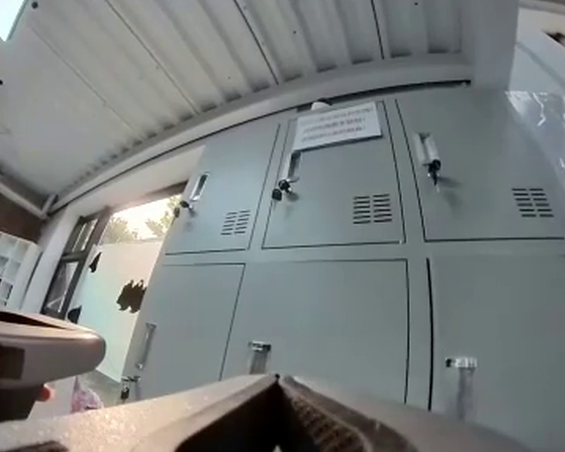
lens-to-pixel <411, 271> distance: 32.3 centimeters
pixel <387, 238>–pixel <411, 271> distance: 6.8 centimeters
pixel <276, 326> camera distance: 35.9 centimeters
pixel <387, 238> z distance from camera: 36.8 centimeters
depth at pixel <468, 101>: 46.4 centimeters
